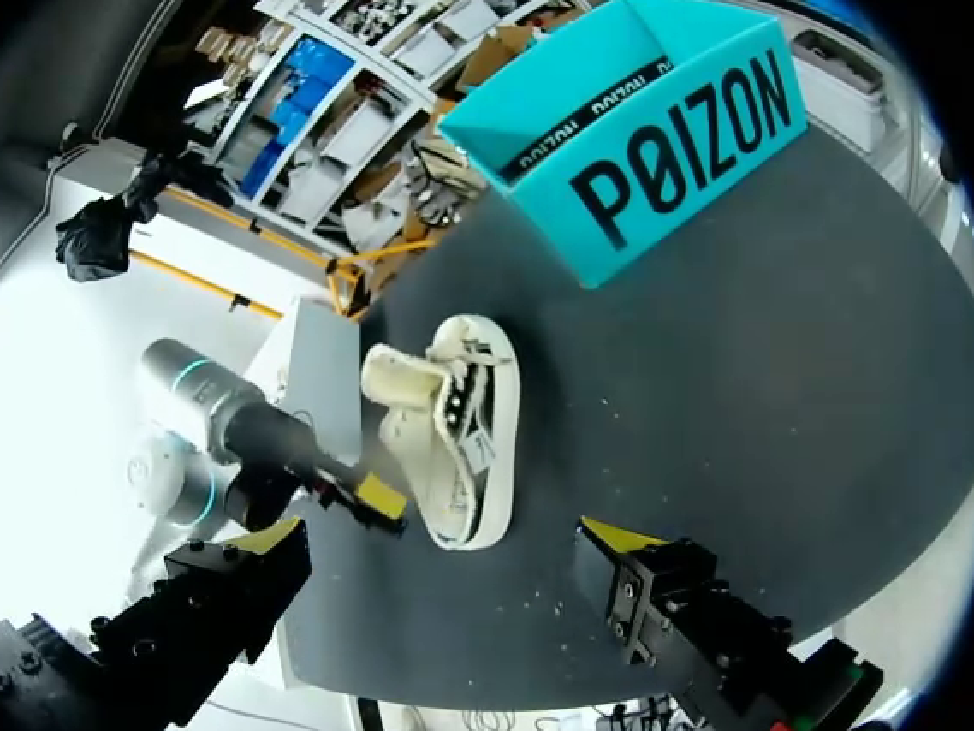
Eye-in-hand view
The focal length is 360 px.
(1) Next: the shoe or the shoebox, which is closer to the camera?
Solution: the shoebox
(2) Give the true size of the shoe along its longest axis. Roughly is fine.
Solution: 21 cm
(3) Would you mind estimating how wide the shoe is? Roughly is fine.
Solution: 13 cm
